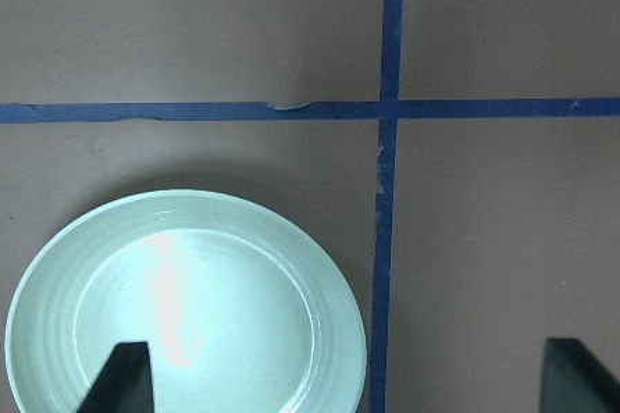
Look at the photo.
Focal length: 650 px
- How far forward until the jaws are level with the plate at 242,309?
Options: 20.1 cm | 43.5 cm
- 20.1 cm
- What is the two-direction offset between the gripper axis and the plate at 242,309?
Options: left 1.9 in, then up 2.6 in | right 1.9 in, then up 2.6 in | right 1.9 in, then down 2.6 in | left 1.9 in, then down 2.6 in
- left 1.9 in, then down 2.6 in
